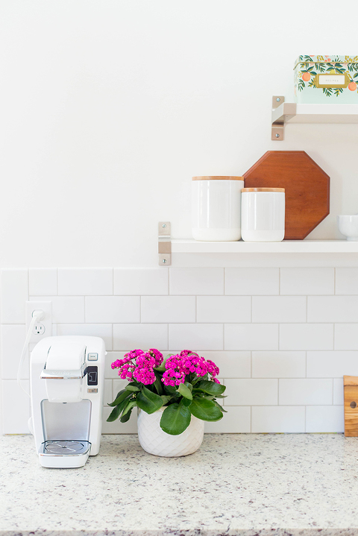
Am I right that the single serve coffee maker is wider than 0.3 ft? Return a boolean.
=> true
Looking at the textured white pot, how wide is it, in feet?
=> 0.5
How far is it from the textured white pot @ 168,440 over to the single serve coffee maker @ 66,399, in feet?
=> 0.9
